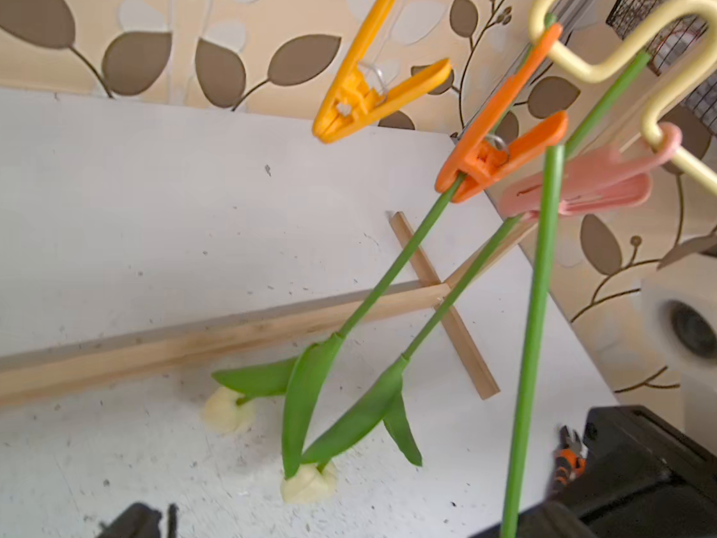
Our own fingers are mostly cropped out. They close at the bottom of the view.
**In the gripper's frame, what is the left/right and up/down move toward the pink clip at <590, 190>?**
You'd go 3.9 inches to the right and 1.6 inches up.

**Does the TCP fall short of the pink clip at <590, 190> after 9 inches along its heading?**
No.

